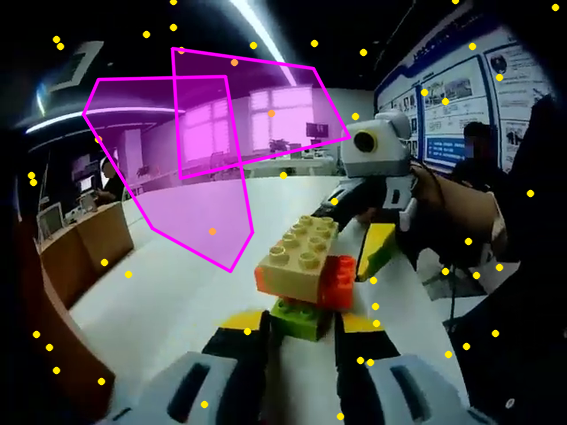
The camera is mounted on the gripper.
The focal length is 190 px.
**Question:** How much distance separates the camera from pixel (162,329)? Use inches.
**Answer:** ~4.1 in

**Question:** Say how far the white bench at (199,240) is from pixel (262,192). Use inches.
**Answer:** ~11.0 in

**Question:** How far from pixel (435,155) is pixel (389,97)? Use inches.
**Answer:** ~73.3 in

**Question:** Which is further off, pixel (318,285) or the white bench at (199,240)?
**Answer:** the white bench at (199,240)

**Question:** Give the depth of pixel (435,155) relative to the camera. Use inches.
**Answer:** ~59.7 in

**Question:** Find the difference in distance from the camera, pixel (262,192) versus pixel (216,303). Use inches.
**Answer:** ~14.3 in

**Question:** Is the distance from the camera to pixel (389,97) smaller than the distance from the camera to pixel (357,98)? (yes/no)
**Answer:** yes

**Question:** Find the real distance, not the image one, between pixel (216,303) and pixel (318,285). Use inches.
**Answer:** ~4.1 in

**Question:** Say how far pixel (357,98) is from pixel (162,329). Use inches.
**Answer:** ~188.4 in

